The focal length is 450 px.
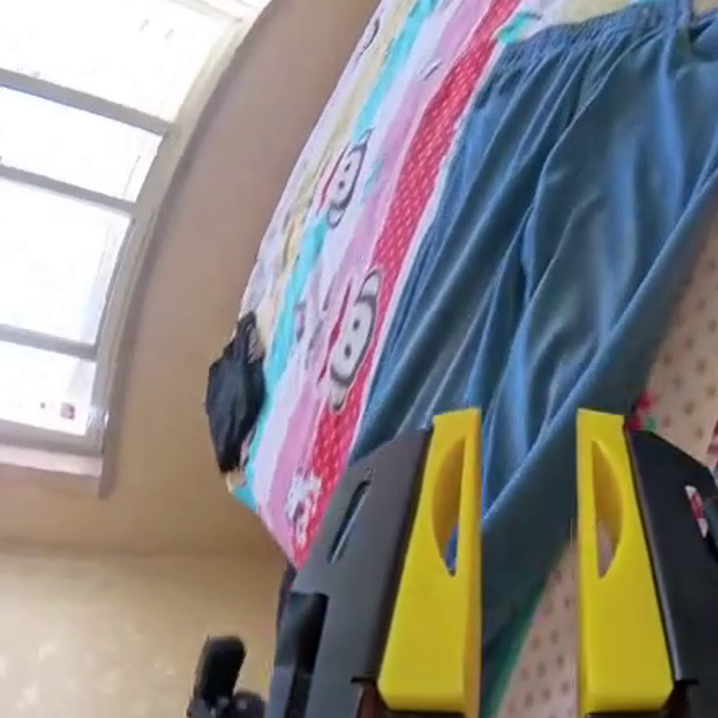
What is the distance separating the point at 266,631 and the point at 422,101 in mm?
1546

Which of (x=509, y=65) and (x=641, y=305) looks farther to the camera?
(x=509, y=65)

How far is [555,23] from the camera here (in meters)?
0.463

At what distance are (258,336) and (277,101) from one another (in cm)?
98.5

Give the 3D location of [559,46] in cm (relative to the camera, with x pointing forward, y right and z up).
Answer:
(41.3, 19.0, 36.2)

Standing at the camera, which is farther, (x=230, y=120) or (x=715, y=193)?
(x=230, y=120)

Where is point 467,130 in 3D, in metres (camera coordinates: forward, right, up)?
(0.529, 0.118, 0.291)

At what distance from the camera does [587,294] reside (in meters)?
0.316

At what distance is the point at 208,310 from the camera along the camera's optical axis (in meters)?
1.614

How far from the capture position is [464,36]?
0.663 m

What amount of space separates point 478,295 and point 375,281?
0.236 meters

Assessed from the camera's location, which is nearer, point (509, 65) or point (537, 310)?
point (537, 310)

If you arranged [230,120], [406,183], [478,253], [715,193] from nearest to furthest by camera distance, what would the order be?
[715,193] < [478,253] < [406,183] < [230,120]

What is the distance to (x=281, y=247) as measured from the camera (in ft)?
3.500

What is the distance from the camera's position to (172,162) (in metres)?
1.492

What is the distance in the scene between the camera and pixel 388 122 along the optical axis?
2.565ft

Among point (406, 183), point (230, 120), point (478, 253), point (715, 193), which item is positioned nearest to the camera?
point (715, 193)

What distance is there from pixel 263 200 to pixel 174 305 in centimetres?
46.5

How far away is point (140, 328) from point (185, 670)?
42.65 inches

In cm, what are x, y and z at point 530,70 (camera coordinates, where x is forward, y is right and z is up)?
(44.0, 16.6, 33.7)

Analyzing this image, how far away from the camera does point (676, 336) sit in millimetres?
266

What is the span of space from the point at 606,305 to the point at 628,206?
0.086 m

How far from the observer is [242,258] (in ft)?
5.294
